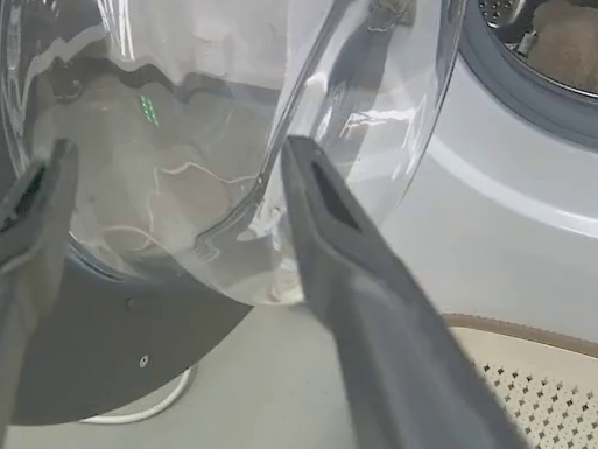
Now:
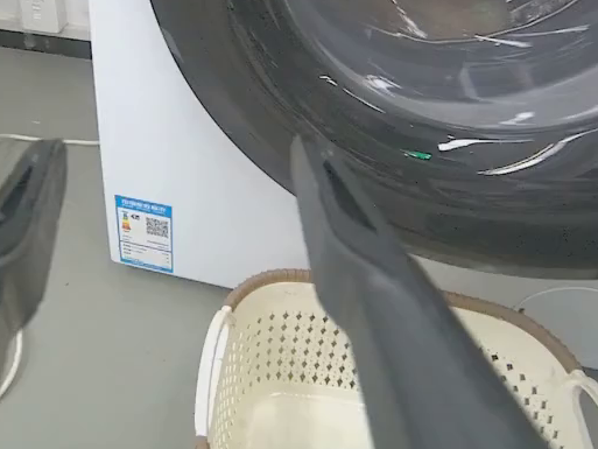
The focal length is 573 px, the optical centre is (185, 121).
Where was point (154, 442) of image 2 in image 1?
out of view
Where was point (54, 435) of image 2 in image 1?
[220, 448]
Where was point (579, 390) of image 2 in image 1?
out of view
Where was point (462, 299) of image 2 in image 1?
out of view
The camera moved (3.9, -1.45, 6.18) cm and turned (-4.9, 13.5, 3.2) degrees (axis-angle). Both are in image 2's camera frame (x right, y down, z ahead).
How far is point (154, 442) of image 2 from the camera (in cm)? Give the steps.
Match in image 1: out of view, so can't triangulate
Estimated depth ≈ 55.7 cm
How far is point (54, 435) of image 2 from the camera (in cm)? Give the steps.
Match in image 1: (220, 448)
Lens distortion: small
Without the rotation = (220, 448) rotated by (4.9, -13.5, -3.2) degrees = (102, 390)
Shift in x = 102 - 54 = 48 px
Pixels from centre = 102 - 185 = -83 px
Depth = (focal length · move right - pixels from centre · move ahead) / shift = (573 · 3.9 - (-83) · 6.18) / 48 = (2234.7 - (-512.94)) / 48 = 2747.64 / 48 = 57.2 cm
